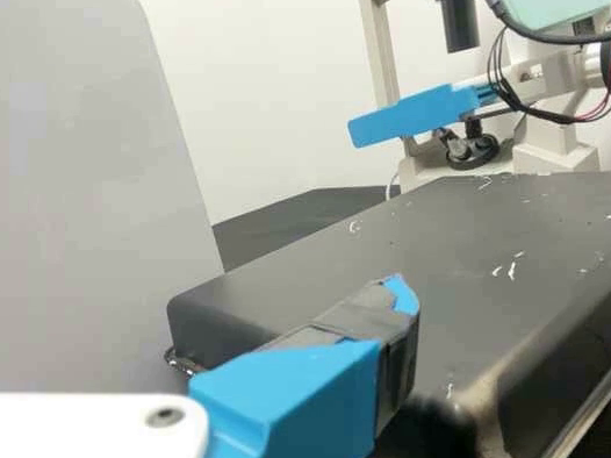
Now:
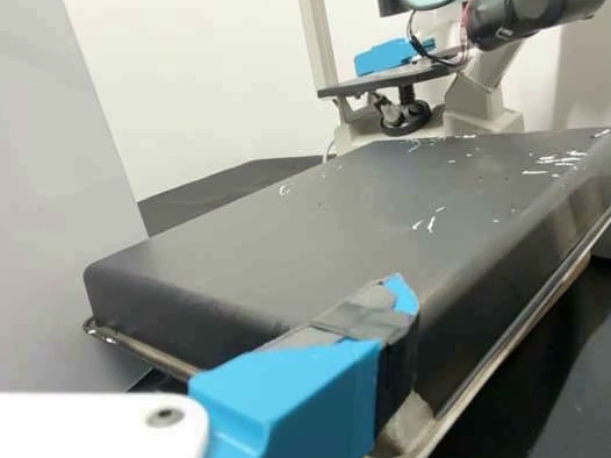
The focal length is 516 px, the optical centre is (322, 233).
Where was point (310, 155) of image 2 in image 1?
[374, 185]
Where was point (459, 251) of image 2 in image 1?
[545, 302]
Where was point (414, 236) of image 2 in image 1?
[493, 283]
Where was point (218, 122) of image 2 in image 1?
[282, 153]
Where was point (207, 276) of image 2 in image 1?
[286, 315]
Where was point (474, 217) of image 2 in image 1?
[558, 265]
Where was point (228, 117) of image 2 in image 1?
[291, 148]
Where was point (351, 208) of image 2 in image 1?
[425, 249]
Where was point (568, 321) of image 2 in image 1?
out of view
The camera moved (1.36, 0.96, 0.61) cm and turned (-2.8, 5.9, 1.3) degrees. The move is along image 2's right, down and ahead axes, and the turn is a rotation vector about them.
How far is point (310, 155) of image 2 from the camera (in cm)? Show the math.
In image 1: (374, 185)
Lens distortion: small
With the camera's turn undone = (374, 185) rotated by (2.8, -5.9, -1.3) degrees = (319, 159)
Shift in x = 319 - 310 = 9 px, too small to triangulate
Depth by eye ≈ 113.5 cm
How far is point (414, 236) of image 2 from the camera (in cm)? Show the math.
In image 1: (493, 283)
Lens distortion: small
With the camera's turn undone = (493, 283) rotated by (2.8, -5.9, -1.3) degrees = (436, 253)
Shift in x = 436 - 414 = 22 px
Pixels from centre = 436 - 322 = 114 px
Depth = (focal length * move right - pixels from centre * move ahead) / shift = (516 * 1.36 - 114 * 0.61) / 22 = (701.76 - 69.54) / 22 = 632.22 / 22 = 28.7 cm
